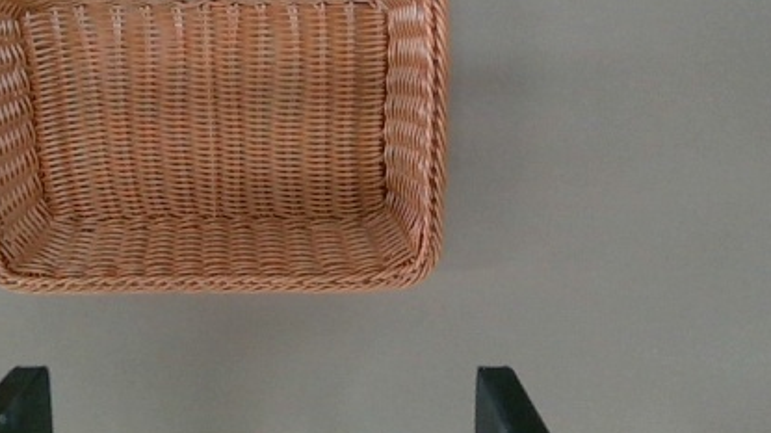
Operator: lateral delta fingertips to the brown basket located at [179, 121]
No need to be exact.
Robot: Left: 92 mm
Operator: From the fingertips, how far forward (along the gripper axis) is the brown basket? No need to be exact.
Robot: Approximately 400 mm
